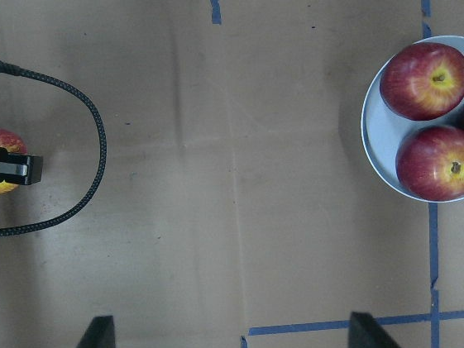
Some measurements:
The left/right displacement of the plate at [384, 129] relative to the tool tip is 19.5 cm to the right.
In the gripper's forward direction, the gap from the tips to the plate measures 29.2 cm.
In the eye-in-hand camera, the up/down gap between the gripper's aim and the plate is 9.4 cm up.
